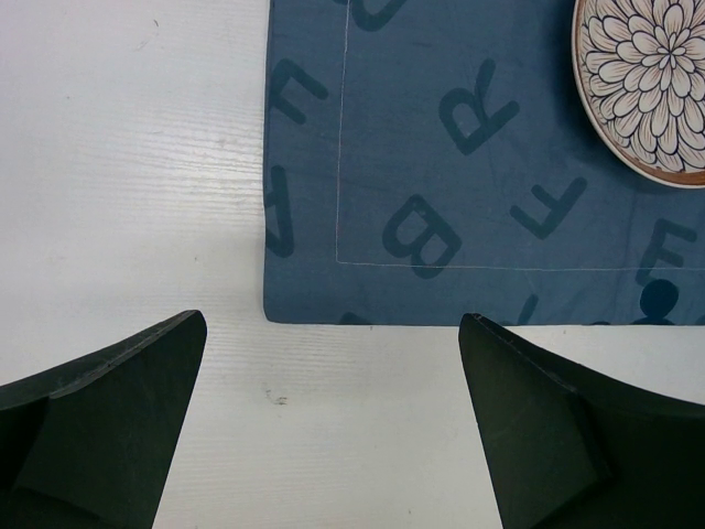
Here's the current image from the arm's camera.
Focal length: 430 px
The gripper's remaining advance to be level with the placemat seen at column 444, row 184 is 16.7 cm.
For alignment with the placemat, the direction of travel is right.
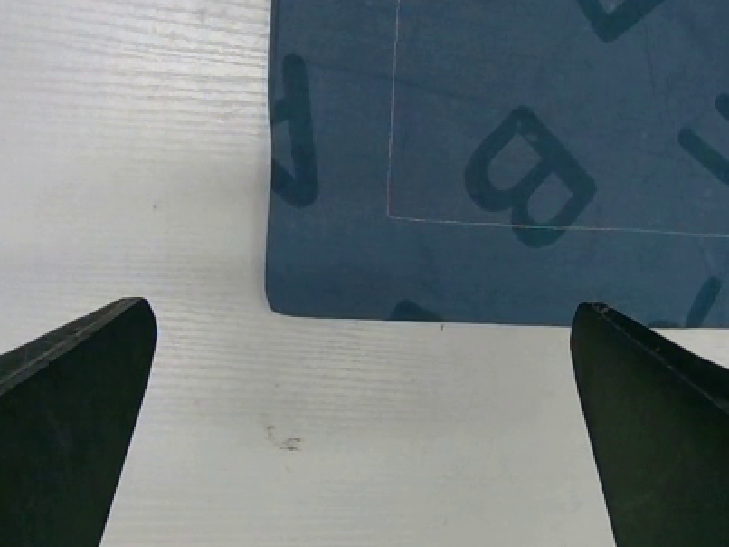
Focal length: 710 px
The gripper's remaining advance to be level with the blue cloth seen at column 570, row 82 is 16.6 cm.
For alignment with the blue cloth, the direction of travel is right.
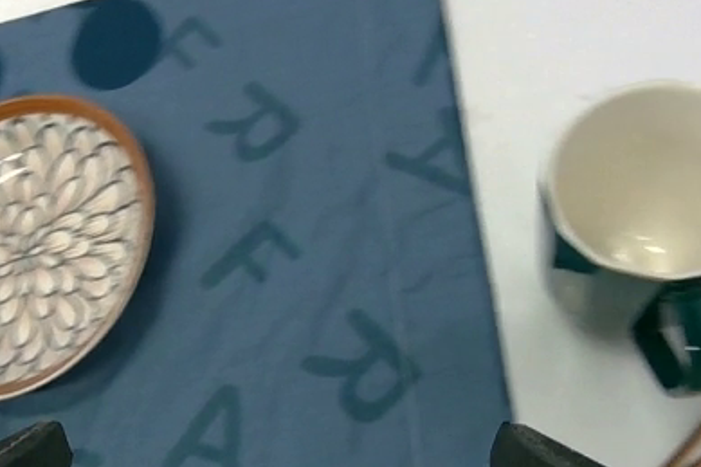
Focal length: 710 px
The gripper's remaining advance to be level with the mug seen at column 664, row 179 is 15.0 cm.
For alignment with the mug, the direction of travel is right.
